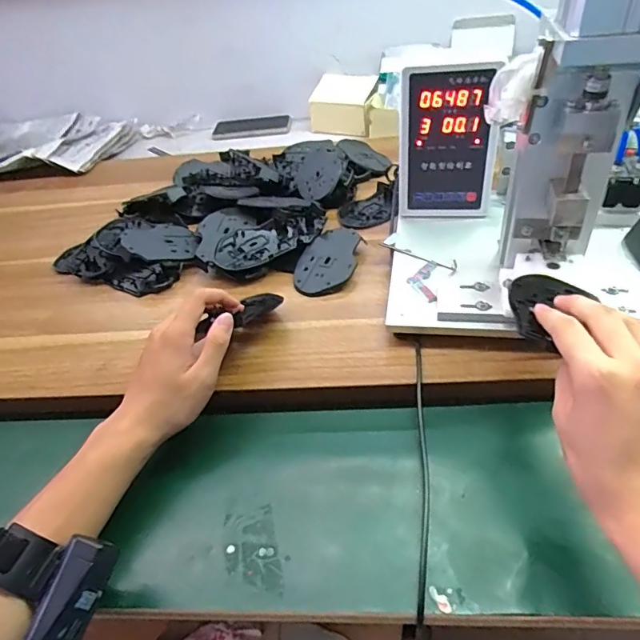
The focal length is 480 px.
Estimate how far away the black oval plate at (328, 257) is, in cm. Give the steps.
Edge pixels: (296, 263), (357, 263)
Physical size ~ 7.3 cm
Size in pixels = 357 - 296 = 61 px
Distance = focal length * physical size / size in pixels = 480 * 7.3 / 61 = 57.4 cm
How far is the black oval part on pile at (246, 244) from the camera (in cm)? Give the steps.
Edge pixels: (199, 223), (294, 249)
Physical size ~ 12.4 cm
Size in pixels = sqrt((294 - 199)**2 + (249 - 223)**2) = 98 px
Distance = focal length * physical size / size in pixels = 480 * 12.4 / 98 = 60.7 cm
